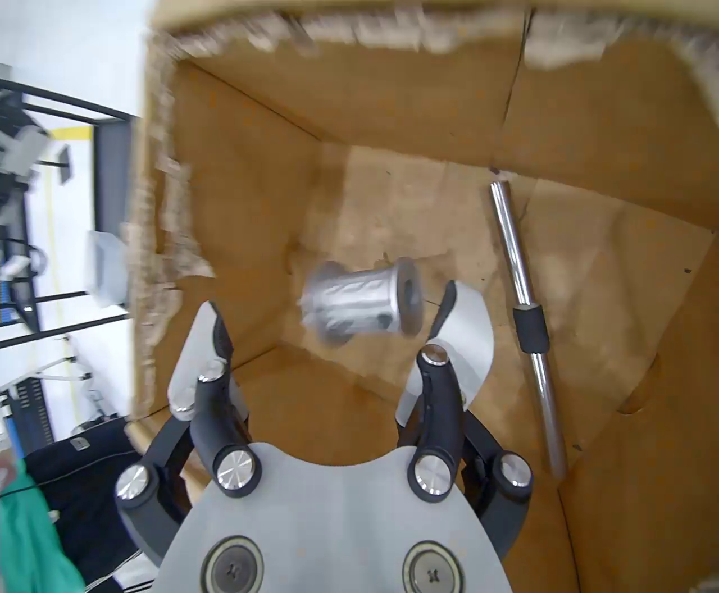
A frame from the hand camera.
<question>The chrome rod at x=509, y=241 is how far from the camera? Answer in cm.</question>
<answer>18.3 centimeters</answer>
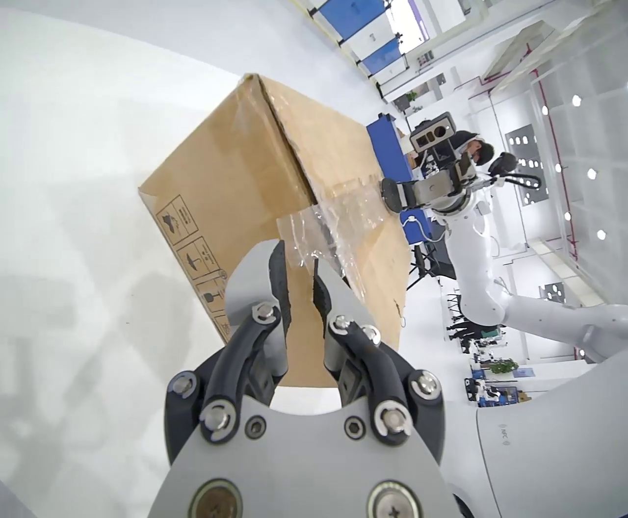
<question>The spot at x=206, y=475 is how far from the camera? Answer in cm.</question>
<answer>4.8 centimeters</answer>
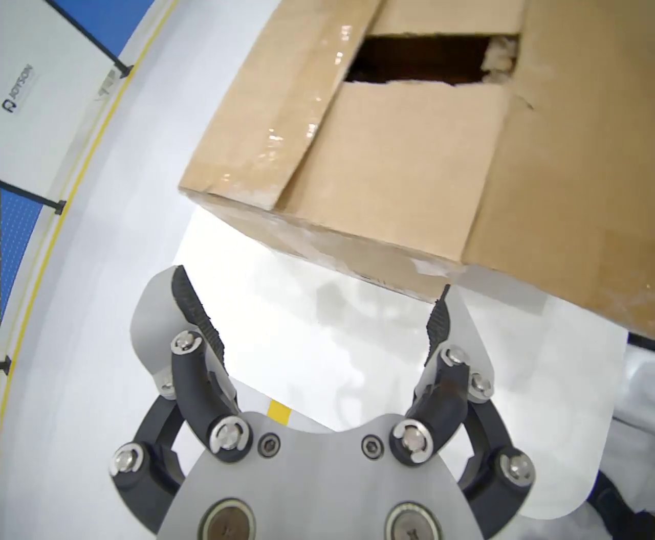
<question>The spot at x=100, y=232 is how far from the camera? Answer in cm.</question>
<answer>171.0 centimeters</answer>
